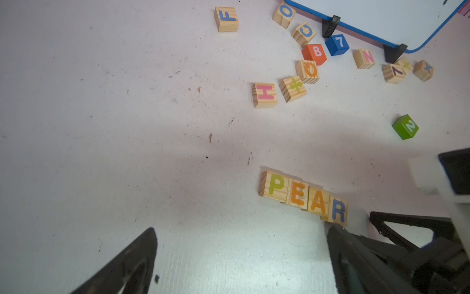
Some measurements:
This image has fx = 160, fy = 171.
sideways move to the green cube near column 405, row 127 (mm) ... right 289
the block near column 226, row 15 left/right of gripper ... left
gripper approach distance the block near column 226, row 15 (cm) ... 23.1
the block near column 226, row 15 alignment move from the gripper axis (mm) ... left 13 / up 137
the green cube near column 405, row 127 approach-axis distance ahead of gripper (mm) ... 198
